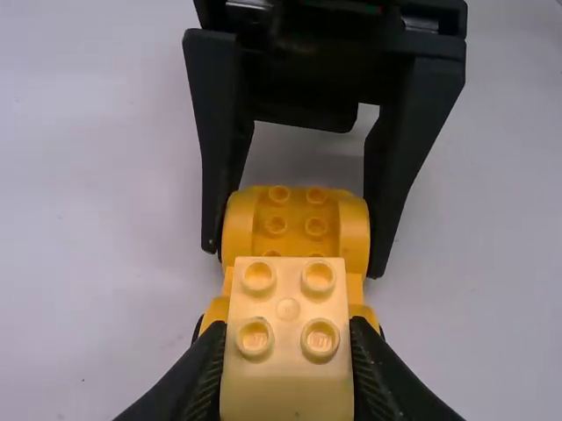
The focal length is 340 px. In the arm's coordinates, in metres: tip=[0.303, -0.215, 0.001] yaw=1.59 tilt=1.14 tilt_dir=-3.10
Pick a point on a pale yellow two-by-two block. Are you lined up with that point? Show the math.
Pale yellow two-by-two block: at (287, 396)
Spot straight below the gripper: (290, 338)
Offset right in the picture ~ -0.001 m
Offset up in the picture ~ -0.015 m
Picture right, in the arm's axes = (cos(yaw), sin(yaw)) = (cos(1.59), sin(1.59)) = (-0.019, 1.000)
Picture up, in the arm's axes = (-sin(yaw), cos(yaw)) = (-1.000, -0.019)
Move = offset right * picture right + offset up * picture up = -0.001 * (-0.019, 1.000) + (-0.015) * (-1.000, -0.019) = (0.015, -0.001) m
Target = tip + move = (0.303, -0.215) + (0.015, -0.001) = (0.318, -0.216) m
Length of the move = sqrt(0.015**2 + (-0.001)**2) = 0.015 m
Lined up (within 0.02 m)? 0.015 < 0.02, so yes
